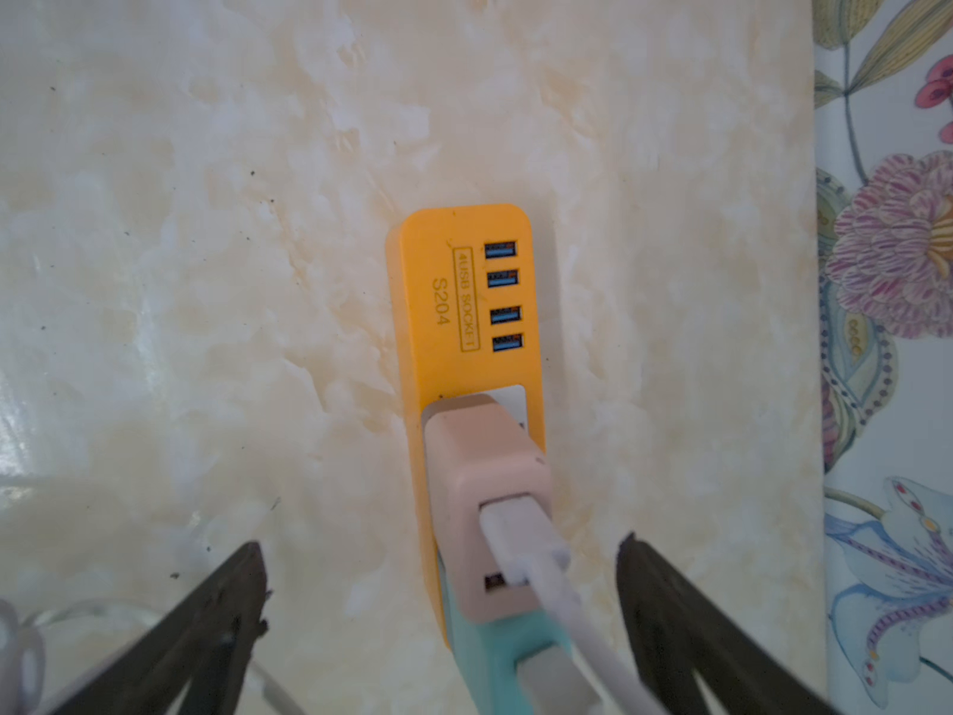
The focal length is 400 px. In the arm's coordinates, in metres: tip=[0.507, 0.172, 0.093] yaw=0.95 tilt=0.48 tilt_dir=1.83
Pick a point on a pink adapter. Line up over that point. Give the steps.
Pink adapter: pixel (488, 469)
Going straight down, the gripper lands at: (386, 453)
Offset right in the picture ≈ 0.012 m
Offset up in the picture ≈ 0.021 m (measured parallel to the ground, though from here the point appears below the landing spot)
Picture right, in the arm's axes = (cos(yaw), sin(yaw)) = (cos(0.95), sin(0.95)) = (0.582, 0.813)
Picture up, in the arm's axes = (-sin(yaw), cos(yaw)) = (-0.813, 0.582)
Move = offset right × picture right + offset up × picture up = 0.012 × (0.582, 0.813) + 0.021 × (-0.813, 0.582) = (-0.010, 0.022) m
Goal = tip + move = (0.507, 0.172) + (-0.010, 0.022) = (0.497, 0.194) m
Length of the move = √((-0.010)² + 0.022²) = 0.024 m
Already lined up (within 0.02 m)? 0.024 ≥ 0.02, so no
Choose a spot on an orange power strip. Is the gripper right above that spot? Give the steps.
Orange power strip: pixel (459, 297)
Going straight down, the gripper lands at: (386, 453)
Offset right in the picture ≈ 0.019 m
Offset up in the picture ≈ 0.061 m
Picture right, in the arm's axes = (cos(yaw), sin(yaw)) = (cos(0.95), sin(0.95)) = (0.582, 0.813)
Picture up, in the arm's axes = (-sin(yaw), cos(yaw)) = (-0.813, 0.582)
Move = offset right × picture right + offset up × picture up = 0.019 × (0.582, 0.813) + 0.061 × (-0.813, 0.582) = (-0.039, 0.051) m
Goal = tip + move = (0.507, 0.172) + (-0.039, 0.051) = (0.468, 0.223) m
Length of the move = √((-0.039)² + 0.051²) = 0.064 m
Lined up (within 0.02 m)? 0.064 ≥ 0.02, so no
